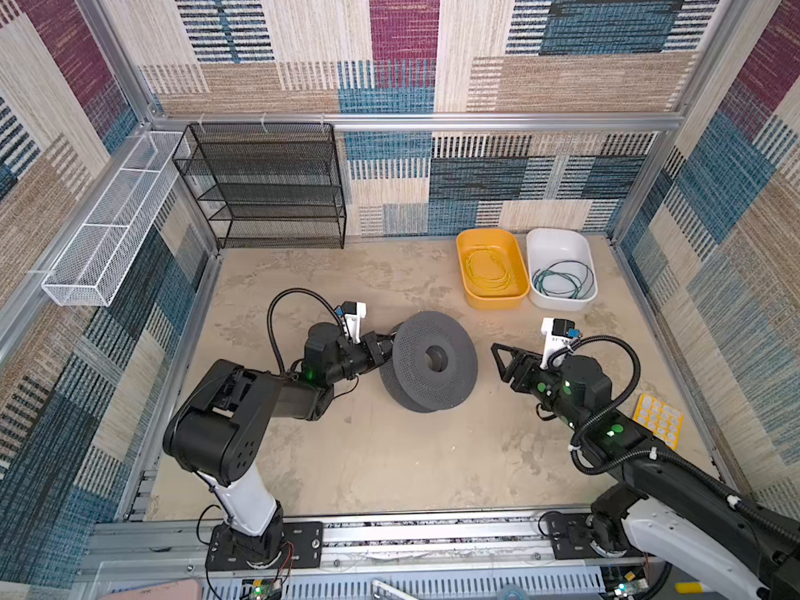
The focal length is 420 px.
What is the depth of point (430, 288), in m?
1.121
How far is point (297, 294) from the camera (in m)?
0.832
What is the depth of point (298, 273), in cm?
116.6
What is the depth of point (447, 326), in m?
0.896
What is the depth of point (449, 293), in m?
1.108
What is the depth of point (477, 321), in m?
1.051
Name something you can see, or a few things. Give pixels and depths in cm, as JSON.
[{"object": "green cable", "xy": [563, 279], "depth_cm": 113.1}, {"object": "yellow plastic bin", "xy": [492, 270], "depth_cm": 115.0}, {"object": "white plastic bin", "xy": [562, 263], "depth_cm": 114.1}]
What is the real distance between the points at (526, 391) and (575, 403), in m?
0.112
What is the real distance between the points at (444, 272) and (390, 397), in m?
0.429
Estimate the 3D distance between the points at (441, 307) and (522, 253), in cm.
27.1
